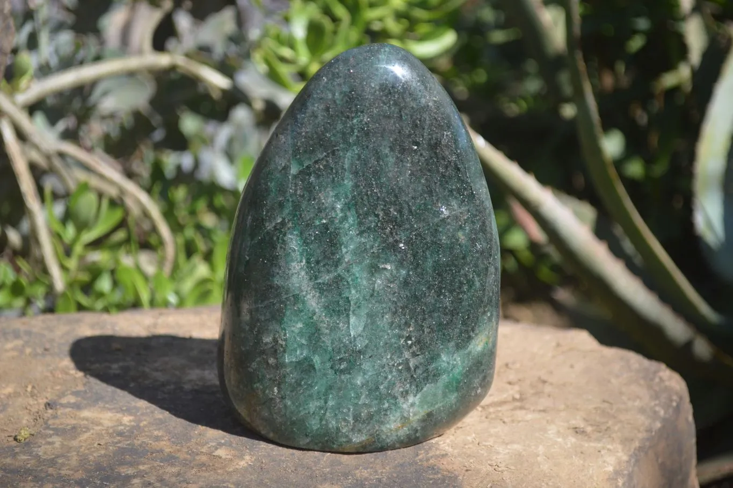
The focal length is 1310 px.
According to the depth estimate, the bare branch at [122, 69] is 82.7 centimetres from the camera.
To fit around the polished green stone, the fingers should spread 11.7 centimetres.
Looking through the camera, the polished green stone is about 56.2 centimetres away.
